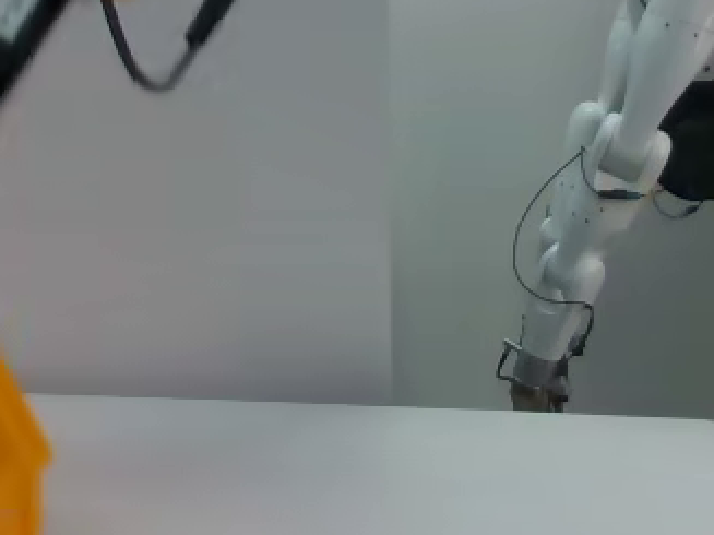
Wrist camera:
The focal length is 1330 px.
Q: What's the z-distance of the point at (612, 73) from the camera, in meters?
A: 2.094 metres.
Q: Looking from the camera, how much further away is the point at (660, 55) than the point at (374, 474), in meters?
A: 1.115 metres.
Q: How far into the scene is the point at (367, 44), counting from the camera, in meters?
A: 0.815 metres.
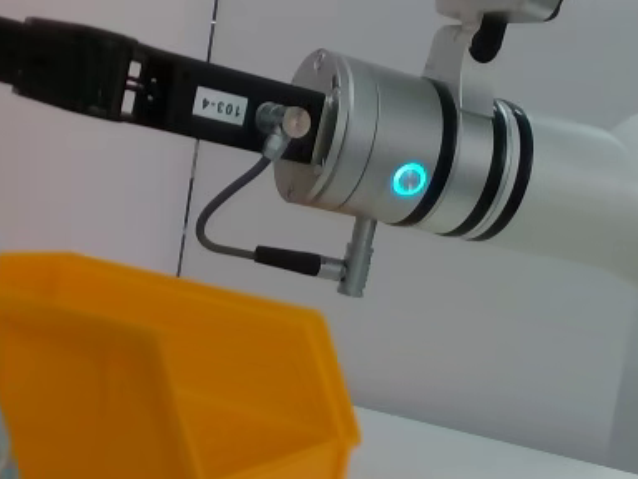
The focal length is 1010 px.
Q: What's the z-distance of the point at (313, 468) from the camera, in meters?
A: 0.487 metres.
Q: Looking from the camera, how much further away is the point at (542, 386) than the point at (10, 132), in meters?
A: 0.136 metres.
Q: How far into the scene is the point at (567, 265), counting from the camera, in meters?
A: 0.805 metres.
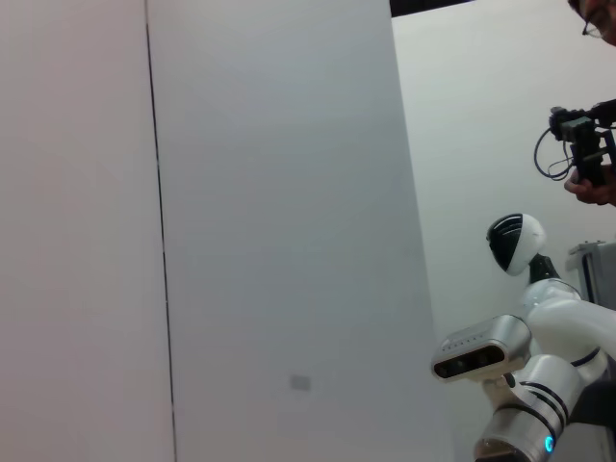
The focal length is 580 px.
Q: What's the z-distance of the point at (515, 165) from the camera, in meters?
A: 2.269 metres.
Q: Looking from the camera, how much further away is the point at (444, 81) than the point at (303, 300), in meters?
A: 1.516 metres.
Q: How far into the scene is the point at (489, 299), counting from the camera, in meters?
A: 2.217 metres.
